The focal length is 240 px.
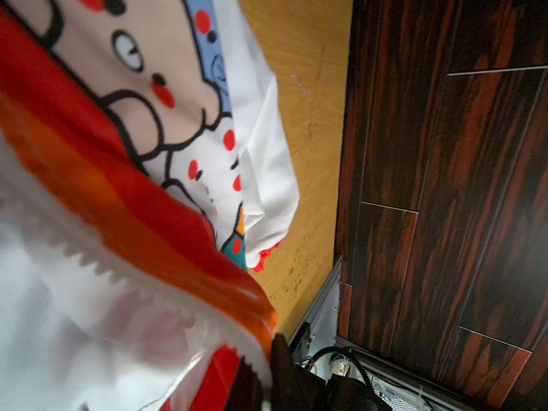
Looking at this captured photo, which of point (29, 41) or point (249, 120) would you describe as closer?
point (29, 41)

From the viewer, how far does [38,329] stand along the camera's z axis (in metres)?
0.077

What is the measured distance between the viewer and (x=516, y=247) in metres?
0.429

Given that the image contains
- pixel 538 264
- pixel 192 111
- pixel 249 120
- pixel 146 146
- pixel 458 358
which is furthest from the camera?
pixel 458 358

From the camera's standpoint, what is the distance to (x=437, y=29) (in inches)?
15.55

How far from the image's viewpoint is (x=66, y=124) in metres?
0.078

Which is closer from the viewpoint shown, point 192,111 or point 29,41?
point 29,41

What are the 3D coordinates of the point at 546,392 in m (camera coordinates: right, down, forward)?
(0.530, 0.342, 0.482)

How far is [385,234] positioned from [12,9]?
22.87 inches

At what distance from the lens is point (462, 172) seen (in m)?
0.435

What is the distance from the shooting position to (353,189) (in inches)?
21.43

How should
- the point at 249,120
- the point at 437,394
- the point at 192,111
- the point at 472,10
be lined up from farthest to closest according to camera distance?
the point at 437,394 > the point at 472,10 > the point at 249,120 > the point at 192,111

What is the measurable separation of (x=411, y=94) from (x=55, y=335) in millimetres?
527

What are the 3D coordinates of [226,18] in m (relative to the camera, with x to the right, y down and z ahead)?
(-0.028, -0.103, 0.143)

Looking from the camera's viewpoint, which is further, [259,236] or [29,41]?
[259,236]

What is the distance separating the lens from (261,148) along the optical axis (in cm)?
21.5

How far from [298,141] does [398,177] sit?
0.919 feet

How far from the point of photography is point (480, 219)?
0.443 metres

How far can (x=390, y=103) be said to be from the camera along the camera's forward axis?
0.458 metres

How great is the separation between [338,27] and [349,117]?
0.563 feet

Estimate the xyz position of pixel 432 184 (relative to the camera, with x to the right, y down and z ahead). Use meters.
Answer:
(0.294, -0.036, 0.464)

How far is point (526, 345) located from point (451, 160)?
0.366 metres
